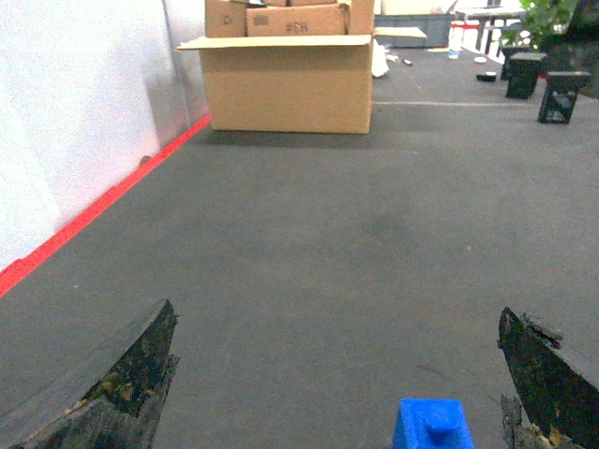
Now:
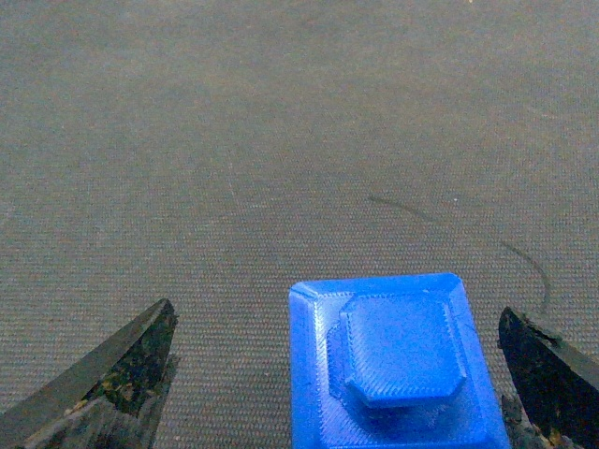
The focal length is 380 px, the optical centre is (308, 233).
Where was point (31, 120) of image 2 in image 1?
[236, 297]
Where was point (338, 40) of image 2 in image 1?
[402, 260]
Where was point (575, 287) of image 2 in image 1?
hidden
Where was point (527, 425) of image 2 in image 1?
on the gripper
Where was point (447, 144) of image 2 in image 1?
[469, 333]
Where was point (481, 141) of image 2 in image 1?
[487, 332]
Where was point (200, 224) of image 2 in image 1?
[341, 367]
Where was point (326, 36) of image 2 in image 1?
[395, 257]
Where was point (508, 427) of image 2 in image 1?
on the gripper
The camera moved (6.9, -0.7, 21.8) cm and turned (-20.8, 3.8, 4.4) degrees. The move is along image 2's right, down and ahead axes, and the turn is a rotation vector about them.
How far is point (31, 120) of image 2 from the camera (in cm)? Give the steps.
Match in image 1: (236, 297)
Lens distortion: small
Corrected for the turn = (236, 297) rotated by (20.8, -3.8, -4.4) degrees = (209, 164)
Disparity in x = 209 - 31 = 178 px
Pixels from centre = 209 - 308 = -99 px
Depth = (focal length * move right - pixels from centre * move ahead) / disparity = (380 * 6.9 - (-99) * 21.8) / 178 = (2622 - (-2158.2)) / 178 = 4780.2 / 178 = 26.9 cm
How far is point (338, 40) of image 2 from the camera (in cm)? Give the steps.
Match in image 1: (402, 260)
Lens distortion: small
Corrected for the turn = (402, 260) rotated by (20.8, -3.8, -4.4) degrees = (375, 113)
Disparity in y = 113 - 40 = 73 px
Pixels from centre = 113 - 233 = -120 px
Depth = (focal length * move down - pixels from centre * move ahead) / disparity = (380 * (-0.7) - (-120) * 21.8) / 73 = (-266 - (-2616)) / 73 = 2350 / 73 = 32.2 cm
